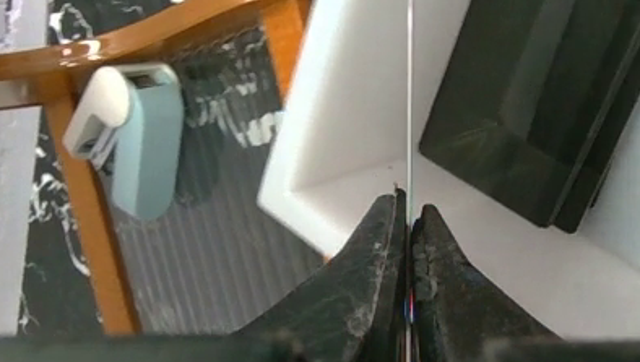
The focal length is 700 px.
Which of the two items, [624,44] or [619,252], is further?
[619,252]

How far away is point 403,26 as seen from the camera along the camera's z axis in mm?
196

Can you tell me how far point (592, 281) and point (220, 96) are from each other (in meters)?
0.18

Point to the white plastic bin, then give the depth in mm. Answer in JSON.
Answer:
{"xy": [325, 119], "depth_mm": 195}

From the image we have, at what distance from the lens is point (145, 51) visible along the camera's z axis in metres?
0.29

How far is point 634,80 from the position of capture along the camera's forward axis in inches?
7.67

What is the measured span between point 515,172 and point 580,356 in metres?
0.20

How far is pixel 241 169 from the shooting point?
0.33 meters

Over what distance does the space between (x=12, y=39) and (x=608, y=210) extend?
0.37m

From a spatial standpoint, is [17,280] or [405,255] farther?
[17,280]

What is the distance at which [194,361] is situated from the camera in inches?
1.38

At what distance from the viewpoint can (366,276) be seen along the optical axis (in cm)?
10.3

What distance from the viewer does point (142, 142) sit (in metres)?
0.31

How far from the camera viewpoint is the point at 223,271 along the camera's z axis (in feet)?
1.15

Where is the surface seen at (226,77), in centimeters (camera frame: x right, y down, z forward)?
(-4.0, -4.6, 31.6)

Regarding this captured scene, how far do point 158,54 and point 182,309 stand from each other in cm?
13.8

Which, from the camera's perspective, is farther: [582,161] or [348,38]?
[582,161]

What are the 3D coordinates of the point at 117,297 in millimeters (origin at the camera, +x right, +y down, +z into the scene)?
(-101, 59, 379)

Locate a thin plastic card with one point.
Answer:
(410, 62)
